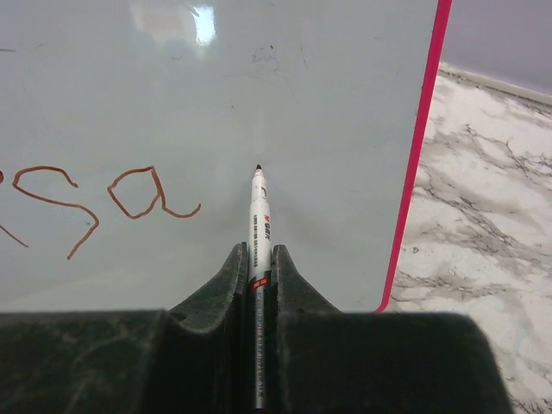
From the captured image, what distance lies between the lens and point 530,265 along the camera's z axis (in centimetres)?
34.2

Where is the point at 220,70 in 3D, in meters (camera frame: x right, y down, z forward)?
(-0.028, -0.067, 0.162)

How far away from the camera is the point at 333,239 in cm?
22.9

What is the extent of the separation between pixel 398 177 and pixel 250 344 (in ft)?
0.459

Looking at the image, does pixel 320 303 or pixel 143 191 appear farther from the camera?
pixel 143 191

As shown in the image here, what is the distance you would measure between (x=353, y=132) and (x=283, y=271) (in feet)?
0.334

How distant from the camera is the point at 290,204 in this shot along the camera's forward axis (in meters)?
0.209

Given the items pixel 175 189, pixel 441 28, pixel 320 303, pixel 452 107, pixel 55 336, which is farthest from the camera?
pixel 452 107

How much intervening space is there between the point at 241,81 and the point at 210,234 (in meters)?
0.102

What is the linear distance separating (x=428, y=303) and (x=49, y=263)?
12.87 inches

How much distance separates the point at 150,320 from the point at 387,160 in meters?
0.178

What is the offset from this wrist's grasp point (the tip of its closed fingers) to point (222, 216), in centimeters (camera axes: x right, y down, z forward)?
(-3.0, -1.5, 6.5)

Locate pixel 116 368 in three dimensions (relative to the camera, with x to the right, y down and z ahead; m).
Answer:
(-0.015, 0.015, 0.032)

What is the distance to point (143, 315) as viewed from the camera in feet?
0.124

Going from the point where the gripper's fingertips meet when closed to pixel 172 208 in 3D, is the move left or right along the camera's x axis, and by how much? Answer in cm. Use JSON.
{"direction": "left", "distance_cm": 6.0}

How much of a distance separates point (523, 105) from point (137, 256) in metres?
0.519

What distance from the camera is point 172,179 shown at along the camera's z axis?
19.6 cm

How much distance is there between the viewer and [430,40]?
163 mm

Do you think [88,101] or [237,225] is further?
[237,225]

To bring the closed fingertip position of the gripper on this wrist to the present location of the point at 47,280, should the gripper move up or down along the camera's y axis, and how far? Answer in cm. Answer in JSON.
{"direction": "down", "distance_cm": 3.4}

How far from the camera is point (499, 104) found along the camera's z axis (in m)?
0.461

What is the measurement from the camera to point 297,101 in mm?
173

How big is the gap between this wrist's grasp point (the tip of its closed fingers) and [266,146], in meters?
0.066

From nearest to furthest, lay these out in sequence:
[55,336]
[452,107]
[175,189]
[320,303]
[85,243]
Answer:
[55,336] < [320,303] < [175,189] < [85,243] < [452,107]

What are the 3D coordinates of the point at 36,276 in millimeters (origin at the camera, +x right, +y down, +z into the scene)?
(-181, 50, 250)

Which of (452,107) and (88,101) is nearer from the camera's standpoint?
(88,101)

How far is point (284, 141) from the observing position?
0.608 feet
